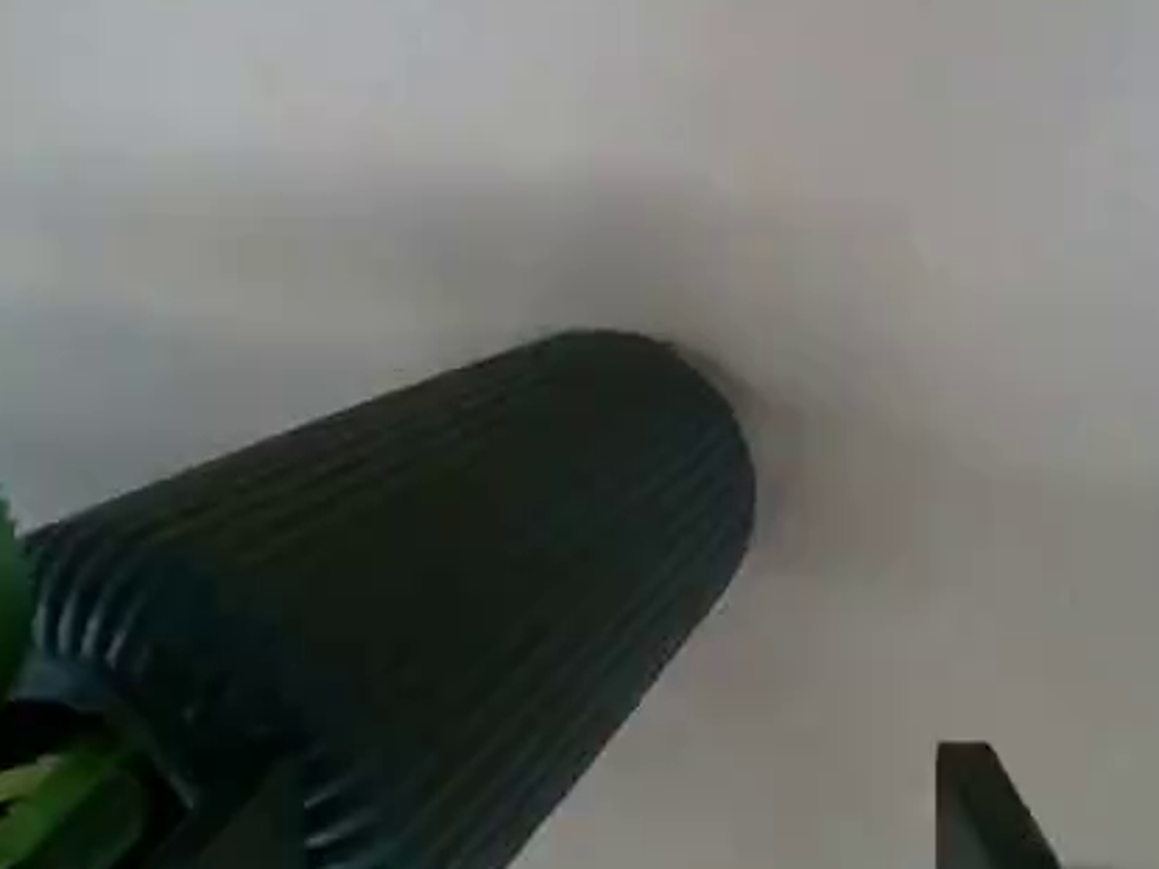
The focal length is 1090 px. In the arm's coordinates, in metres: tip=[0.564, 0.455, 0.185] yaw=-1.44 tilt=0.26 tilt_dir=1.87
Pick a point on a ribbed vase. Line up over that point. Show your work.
Ribbed vase: at (437, 593)
Going straight down, the gripper lands at: (811, 466)
Offset right in the picture ≈ -0.037 m
Offset up in the picture ≈ 0.016 m (measured parallel to the ground, though from here the point appears below the landing spot)
Picture right, in the arm's axes = (cos(yaw), sin(yaw)) = (cos(-1.44), sin(-1.44)) = (0.130, -0.991)
Picture up, in the arm's axes = (-sin(yaw), cos(yaw)) = (0.991, 0.130)
Move = offset right × picture right + offset up × picture up = -0.037 × (0.130, -0.991) + 0.016 × (0.991, 0.130) = (0.011, 0.039) m
Goal = tip + move = (0.564, 0.455) + (0.011, 0.039) = (0.575, 0.494) m
Length of the move = √(0.011² + 0.039²) = 0.041 m
Lined up already (within 0.02 m)? 0.041 ≥ 0.02, so no
